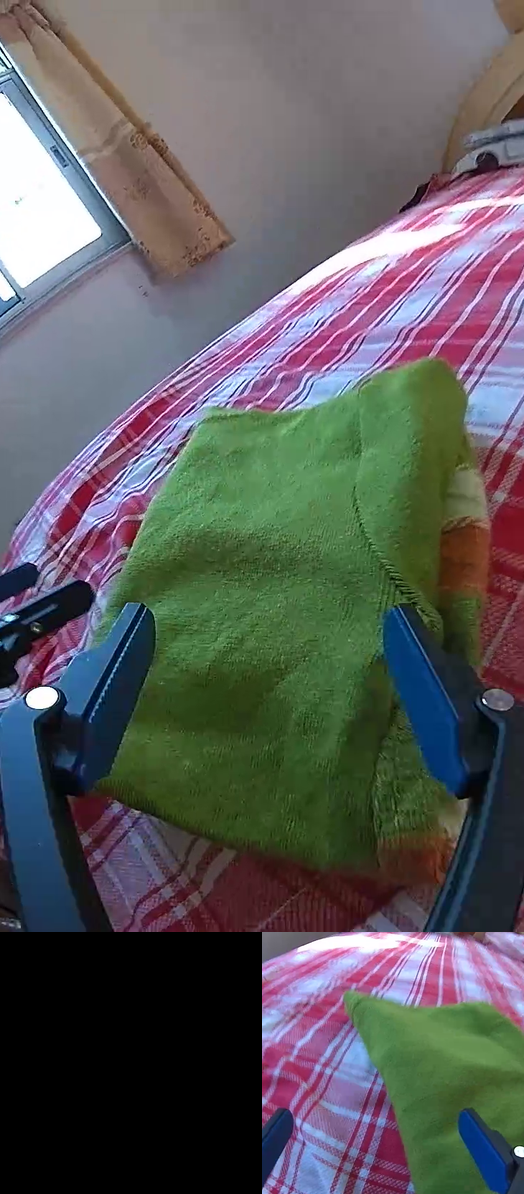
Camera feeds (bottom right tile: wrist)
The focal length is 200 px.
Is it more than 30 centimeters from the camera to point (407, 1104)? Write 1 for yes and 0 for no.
0
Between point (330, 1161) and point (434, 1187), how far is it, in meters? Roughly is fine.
0.08 meters
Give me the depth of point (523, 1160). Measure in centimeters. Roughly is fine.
6 centimeters
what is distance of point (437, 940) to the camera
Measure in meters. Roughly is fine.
0.96 meters
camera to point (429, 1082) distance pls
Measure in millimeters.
148 millimeters
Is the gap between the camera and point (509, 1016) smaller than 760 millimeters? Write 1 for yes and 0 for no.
1
